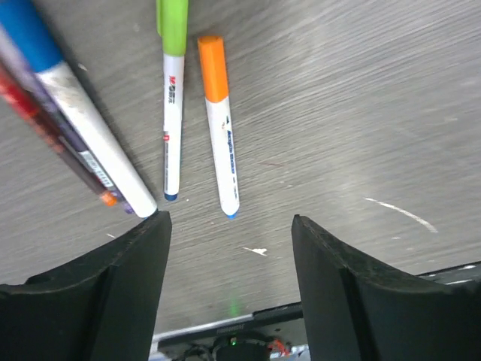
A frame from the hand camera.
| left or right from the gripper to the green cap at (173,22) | Left |
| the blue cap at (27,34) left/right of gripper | Left |
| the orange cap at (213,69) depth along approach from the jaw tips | 0.062 m |
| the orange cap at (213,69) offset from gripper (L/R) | 0.008 m to the left |
